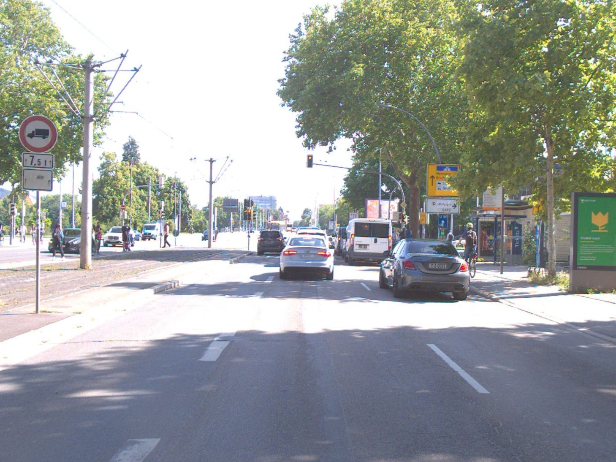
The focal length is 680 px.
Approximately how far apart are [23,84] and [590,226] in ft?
130

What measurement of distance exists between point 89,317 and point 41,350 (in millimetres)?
2827

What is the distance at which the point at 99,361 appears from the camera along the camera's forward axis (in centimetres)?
820

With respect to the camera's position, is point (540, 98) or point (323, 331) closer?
point (323, 331)

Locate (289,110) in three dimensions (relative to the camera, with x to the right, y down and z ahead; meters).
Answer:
(-1.08, -6.82, 40.39)

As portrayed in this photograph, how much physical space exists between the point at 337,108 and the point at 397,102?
5892mm

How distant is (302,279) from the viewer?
22400mm

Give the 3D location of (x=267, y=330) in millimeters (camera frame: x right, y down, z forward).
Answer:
(-631, 1469, 10538)

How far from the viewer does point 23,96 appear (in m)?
52.2

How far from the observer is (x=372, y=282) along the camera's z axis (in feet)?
70.8

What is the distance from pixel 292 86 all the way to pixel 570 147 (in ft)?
78.5

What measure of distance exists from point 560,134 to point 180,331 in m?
13.6

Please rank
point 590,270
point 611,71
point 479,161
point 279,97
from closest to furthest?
1. point 590,270
2. point 611,71
3. point 479,161
4. point 279,97

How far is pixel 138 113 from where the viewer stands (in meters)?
25.5

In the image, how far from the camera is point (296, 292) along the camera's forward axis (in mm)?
17632

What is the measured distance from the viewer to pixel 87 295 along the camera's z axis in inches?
594

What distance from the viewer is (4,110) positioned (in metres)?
50.9

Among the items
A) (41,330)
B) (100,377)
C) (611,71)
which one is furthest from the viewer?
(611,71)

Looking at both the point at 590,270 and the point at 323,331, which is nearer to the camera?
the point at 323,331

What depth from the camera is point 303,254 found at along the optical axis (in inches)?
859

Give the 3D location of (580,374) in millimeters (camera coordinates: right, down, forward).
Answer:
(3109, 1558, 7698)

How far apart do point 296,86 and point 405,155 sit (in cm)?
835

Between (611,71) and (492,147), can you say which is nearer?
(611,71)
